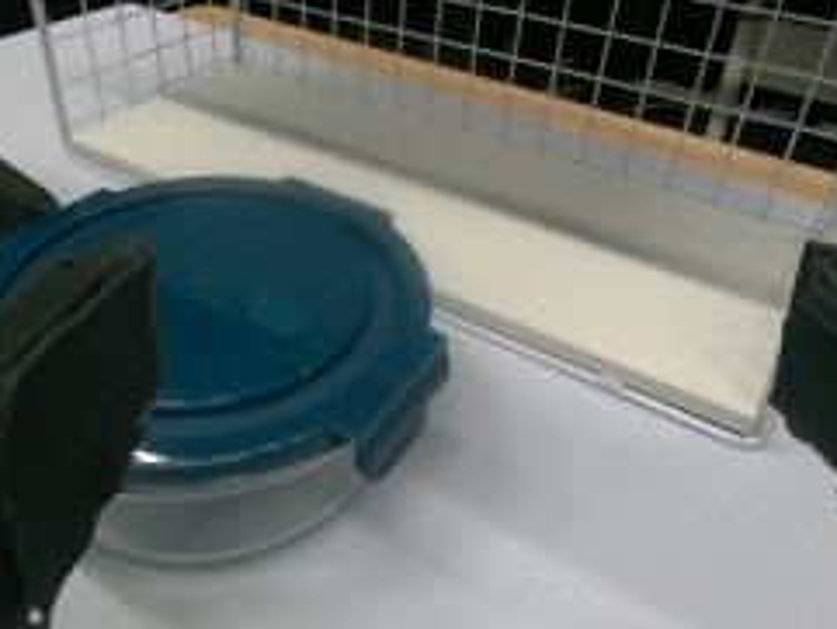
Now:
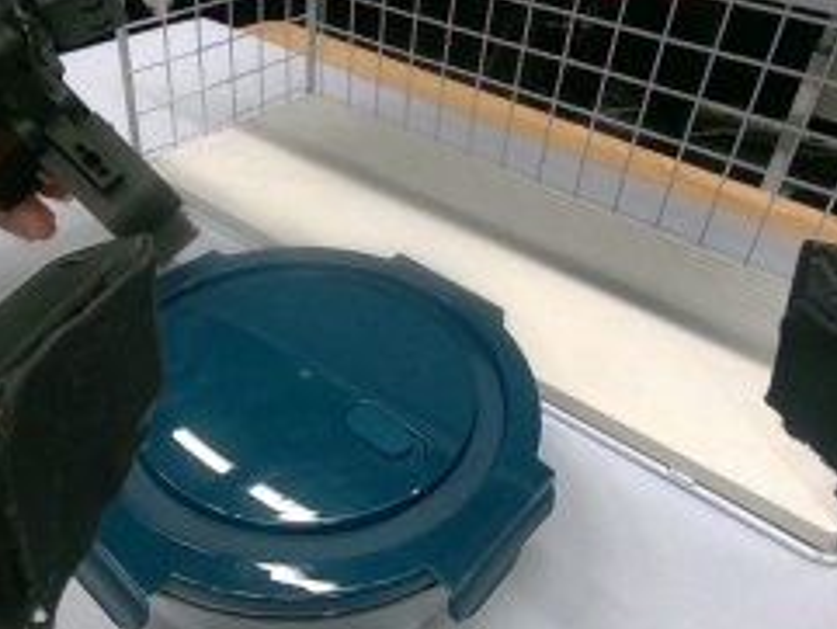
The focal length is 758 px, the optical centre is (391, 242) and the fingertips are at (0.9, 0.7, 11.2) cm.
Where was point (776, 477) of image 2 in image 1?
[700, 374]
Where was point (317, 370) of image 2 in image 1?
[214, 276]
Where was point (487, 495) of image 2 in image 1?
[384, 363]
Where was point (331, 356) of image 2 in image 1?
[227, 264]
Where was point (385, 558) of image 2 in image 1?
[288, 424]
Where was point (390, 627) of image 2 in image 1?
[306, 498]
